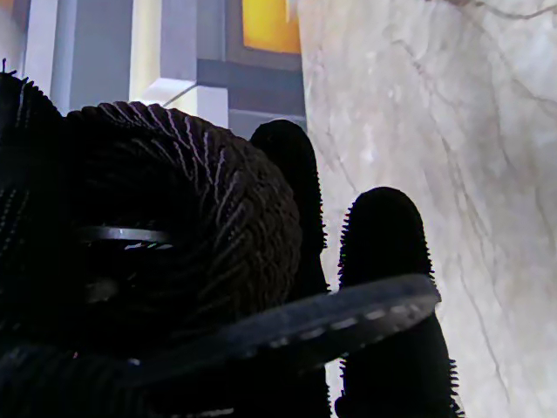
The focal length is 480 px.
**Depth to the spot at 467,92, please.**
The camera is 11 inches from the spot at 467,92.

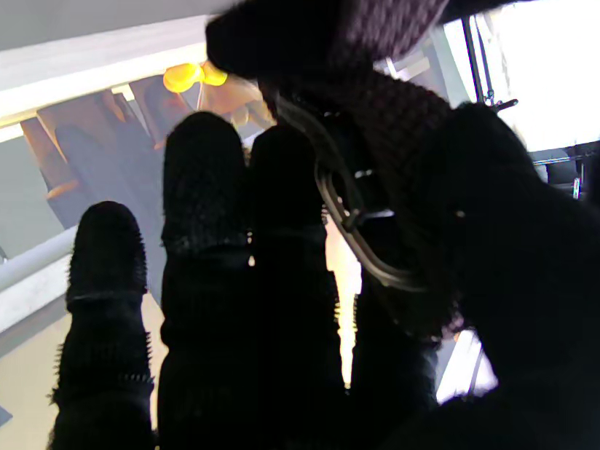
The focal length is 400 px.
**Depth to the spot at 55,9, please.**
The camera is 14 inches from the spot at 55,9.

